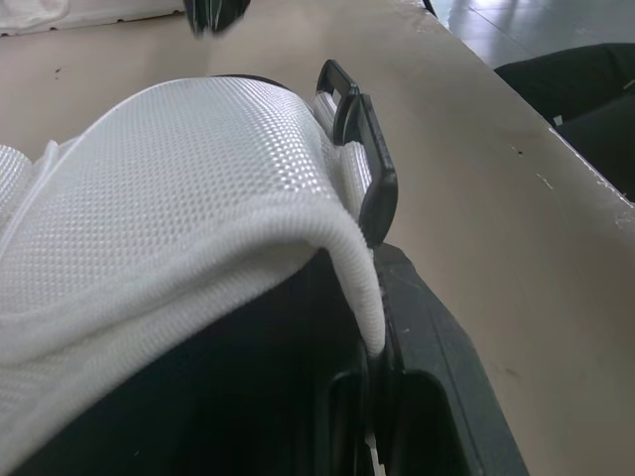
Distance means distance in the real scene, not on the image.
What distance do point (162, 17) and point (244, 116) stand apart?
0.271 m

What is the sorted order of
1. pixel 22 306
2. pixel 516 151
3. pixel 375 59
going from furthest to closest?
pixel 375 59, pixel 516 151, pixel 22 306

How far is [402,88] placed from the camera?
0.210m

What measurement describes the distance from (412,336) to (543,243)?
9.7cm

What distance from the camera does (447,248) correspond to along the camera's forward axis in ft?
0.430

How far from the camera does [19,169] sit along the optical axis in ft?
0.283

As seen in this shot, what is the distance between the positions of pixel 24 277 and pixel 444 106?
18.8 cm

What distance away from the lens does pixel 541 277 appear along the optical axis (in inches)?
4.86

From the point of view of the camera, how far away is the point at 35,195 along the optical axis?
0.259ft

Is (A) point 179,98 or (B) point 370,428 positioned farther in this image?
(A) point 179,98

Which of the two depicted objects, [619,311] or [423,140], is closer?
[619,311]

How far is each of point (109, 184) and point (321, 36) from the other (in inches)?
9.13

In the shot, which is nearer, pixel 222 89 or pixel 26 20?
pixel 222 89

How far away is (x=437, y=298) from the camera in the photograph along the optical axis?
67 millimetres

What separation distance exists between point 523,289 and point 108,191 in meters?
0.114

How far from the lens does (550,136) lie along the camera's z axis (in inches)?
7.09

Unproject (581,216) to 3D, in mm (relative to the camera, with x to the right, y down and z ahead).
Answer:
(96, -8, 143)

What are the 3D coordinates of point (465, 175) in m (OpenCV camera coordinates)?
(0.059, -0.026, 0.159)

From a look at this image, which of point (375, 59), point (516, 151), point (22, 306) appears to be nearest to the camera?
point (22, 306)

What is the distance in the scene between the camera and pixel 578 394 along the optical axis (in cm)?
9.8

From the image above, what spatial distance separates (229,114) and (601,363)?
113 mm

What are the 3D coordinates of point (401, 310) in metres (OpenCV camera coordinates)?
(0.013, 0.012, 0.064)

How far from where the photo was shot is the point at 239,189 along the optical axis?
0.193 ft
